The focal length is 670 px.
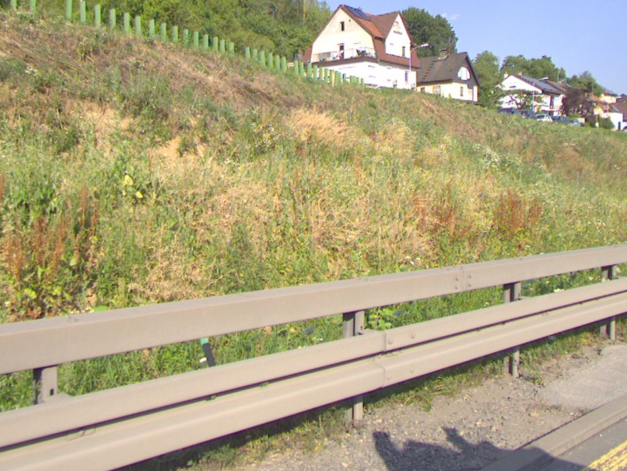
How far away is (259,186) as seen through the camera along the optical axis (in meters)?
8.27

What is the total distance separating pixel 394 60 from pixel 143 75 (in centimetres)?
6556

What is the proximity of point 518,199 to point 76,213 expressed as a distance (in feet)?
28.1

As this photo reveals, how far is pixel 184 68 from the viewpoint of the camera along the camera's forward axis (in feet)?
52.2

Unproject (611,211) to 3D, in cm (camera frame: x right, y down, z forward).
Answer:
(667, -55, 1618)

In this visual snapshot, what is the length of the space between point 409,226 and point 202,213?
3.46 meters

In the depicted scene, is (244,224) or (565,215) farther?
(565,215)

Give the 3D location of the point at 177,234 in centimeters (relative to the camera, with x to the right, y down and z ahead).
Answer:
(-149, -1, 723)

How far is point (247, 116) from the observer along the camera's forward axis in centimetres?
1478

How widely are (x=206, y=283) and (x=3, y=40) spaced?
26.2 ft

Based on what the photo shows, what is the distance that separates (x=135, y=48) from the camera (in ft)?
51.8

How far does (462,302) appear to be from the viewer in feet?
29.3

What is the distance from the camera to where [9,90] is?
1063 cm

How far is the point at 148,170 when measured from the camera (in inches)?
316

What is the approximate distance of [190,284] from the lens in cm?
680

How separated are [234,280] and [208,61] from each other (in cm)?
1257

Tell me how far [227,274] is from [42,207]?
1.90 meters

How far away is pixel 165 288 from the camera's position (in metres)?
6.45

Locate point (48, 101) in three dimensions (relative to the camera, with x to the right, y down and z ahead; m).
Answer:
(-4.57, -2.22, 11.00)

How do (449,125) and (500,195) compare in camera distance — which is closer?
(500,195)

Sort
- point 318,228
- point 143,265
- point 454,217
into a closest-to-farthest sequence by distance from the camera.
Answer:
point 143,265
point 318,228
point 454,217

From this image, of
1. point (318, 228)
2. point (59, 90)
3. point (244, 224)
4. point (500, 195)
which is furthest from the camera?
point (500, 195)

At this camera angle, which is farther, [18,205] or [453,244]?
[453,244]
